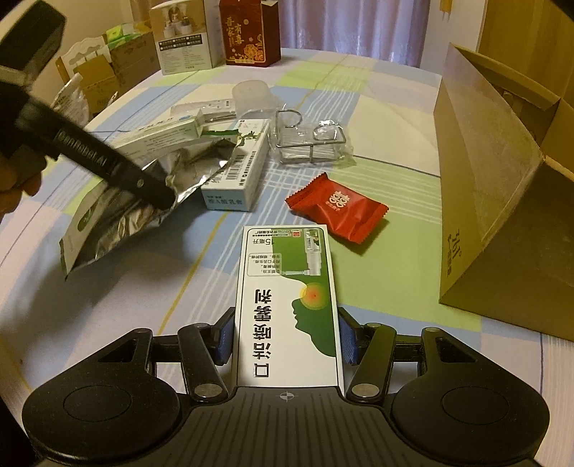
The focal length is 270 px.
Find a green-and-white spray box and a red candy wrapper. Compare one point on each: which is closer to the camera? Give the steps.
Green-and-white spray box: pixel (287, 305), depth ≈ 12.5 cm
Red candy wrapper: pixel (337, 206), depth ≈ 20.6 cm
Compare the depths: 12.5 < 20.6
Closer: green-and-white spray box
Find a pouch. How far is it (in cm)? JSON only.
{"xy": [118, 208], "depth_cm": 16.8}
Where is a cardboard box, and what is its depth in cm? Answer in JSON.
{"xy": [502, 200], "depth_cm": 10.1}
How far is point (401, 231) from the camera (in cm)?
21.0
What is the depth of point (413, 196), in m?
0.23
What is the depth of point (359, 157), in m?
0.27
